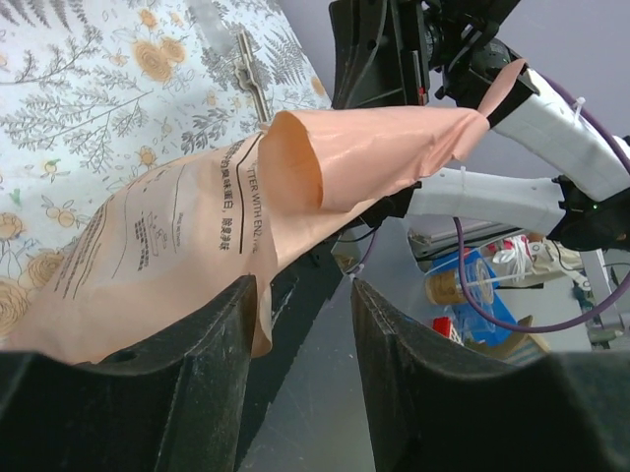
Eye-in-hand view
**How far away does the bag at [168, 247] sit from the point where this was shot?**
198 millimeters

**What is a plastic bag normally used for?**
Holding and carrying things

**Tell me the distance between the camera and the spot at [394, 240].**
800 millimeters

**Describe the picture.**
A black and white robot arm holds up part of a peach-coloured plastic bag lying on a table with a botanical-print cover, with dark gripper fingers in the foreground and clutter in the background.

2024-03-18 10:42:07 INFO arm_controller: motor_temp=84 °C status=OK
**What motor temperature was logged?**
84 °C

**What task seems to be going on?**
Handling a plastic bag

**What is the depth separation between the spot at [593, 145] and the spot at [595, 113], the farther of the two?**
178 millimeters

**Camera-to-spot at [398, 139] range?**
149 millimeters

